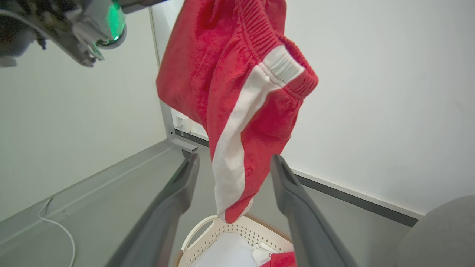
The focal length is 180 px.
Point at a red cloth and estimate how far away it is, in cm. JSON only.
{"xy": [236, 79], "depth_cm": 10.9}
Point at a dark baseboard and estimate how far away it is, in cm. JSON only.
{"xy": [376, 208], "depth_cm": 65.4}
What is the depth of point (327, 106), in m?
0.612
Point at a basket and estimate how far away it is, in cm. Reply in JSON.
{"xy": [256, 234], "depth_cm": 49.2}
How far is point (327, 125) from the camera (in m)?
0.639
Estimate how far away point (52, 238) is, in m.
0.564
